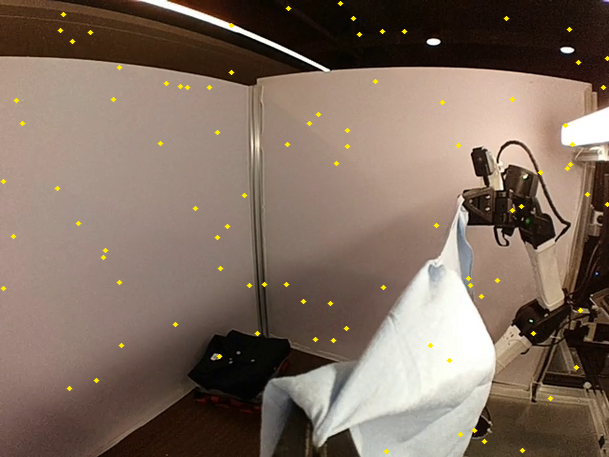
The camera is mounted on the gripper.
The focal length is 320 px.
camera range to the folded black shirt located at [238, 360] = 89.9 centimeters
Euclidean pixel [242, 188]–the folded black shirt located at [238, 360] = 55.9 centimeters
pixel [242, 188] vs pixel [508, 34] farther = pixel [508, 34]
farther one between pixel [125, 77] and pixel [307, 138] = pixel [307, 138]
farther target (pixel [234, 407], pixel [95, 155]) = pixel [234, 407]
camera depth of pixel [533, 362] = 76.8 centimeters
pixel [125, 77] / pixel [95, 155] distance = 20.6 centimeters
